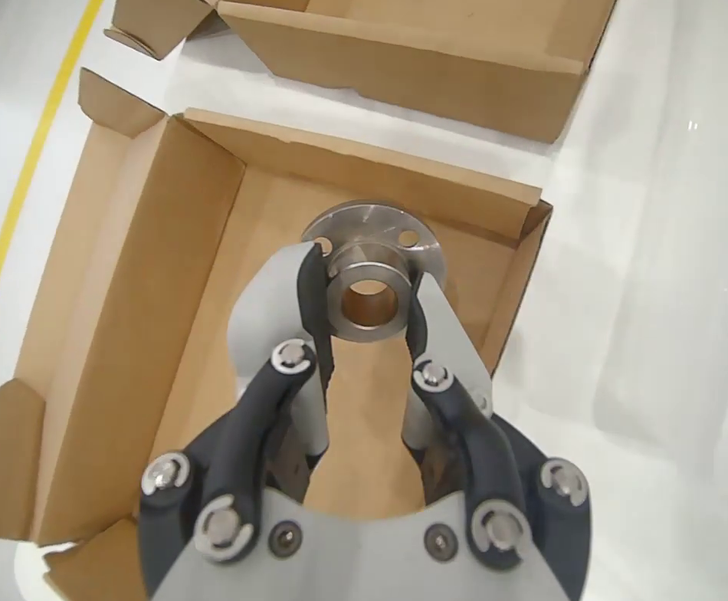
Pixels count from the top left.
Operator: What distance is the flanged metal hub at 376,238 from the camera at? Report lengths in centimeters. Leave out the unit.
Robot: 12.6
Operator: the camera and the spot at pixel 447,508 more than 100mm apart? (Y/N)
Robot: N
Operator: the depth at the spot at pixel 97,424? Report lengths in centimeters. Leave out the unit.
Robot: 24.5
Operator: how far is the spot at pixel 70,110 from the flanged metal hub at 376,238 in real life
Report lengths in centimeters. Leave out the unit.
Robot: 190.4
